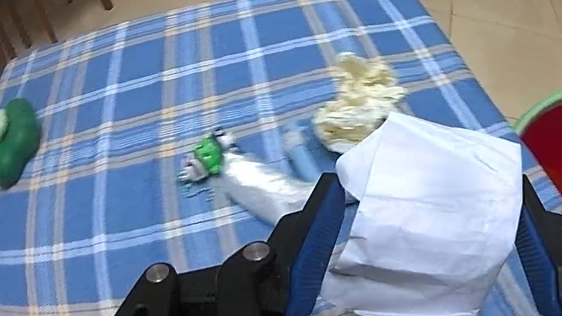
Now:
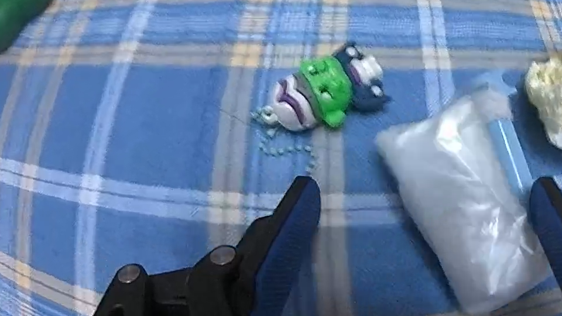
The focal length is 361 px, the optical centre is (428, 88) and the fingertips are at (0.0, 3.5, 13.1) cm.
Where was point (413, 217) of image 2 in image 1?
[255, 213]
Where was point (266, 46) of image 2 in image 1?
[177, 142]
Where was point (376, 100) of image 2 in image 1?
[235, 154]
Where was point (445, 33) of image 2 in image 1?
[272, 106]
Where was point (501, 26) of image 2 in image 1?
[307, 90]
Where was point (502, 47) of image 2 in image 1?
[307, 104]
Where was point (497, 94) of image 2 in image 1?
[292, 133]
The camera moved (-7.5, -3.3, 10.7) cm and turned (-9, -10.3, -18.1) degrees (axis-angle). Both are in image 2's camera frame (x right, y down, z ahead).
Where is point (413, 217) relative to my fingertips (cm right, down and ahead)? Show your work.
Match in image 1: (255, 213)
Lens distortion: large, but it has little effect on this depth
Corrected for the turn = (255, 213) rotated by (9, 10.3, 18.1) degrees = (314, 103)
Disparity in y = 103 − 217 = -114 px
Pixels from centre = 103 − 88 = 15 px
Depth = (focal length × move down − pixels from centre × move ahead) / disparity = (361 × (-3.3) − 15 × 10.7) / (-114) = (-1191.3 − 160.5) / (-114) = -1351.8 / (-114) = 11.9 cm
Right of the camera ≈ -0.5 cm
Down from the camera ≈ 4.4 cm
From the fingertips = (right, down, depth) − fingertips = (-0.5, 4.4, 11.9) − (0.0, 3.5, 13.1) = (-0.5, 0.9, -1.2) cm
Between the fingers? yes
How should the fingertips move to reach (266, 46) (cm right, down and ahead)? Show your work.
Match in image 1: (177, 142)
Lens distortion: too large to triangulate
Estimated depth ≈ 14.7 cm
Right of the camera ≈ -7.2 cm
Down from the camera ≈ -1.9 cm
From the fingertips = (right, down, depth) − fingertips = (-7.2, -1.9, 14.7) − (0.0, 3.5, 13.1) = (-7.2, -5.4, 1.6) cm
Between the fingers? no
